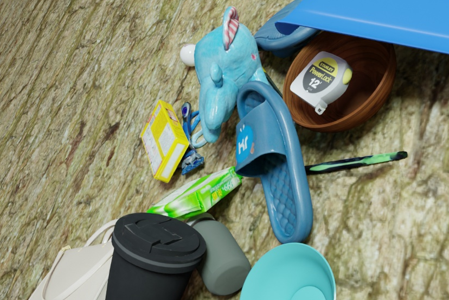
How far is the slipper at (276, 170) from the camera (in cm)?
59.7
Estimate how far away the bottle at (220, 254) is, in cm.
62.9
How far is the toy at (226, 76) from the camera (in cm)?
70.4
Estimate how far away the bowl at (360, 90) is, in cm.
60.6
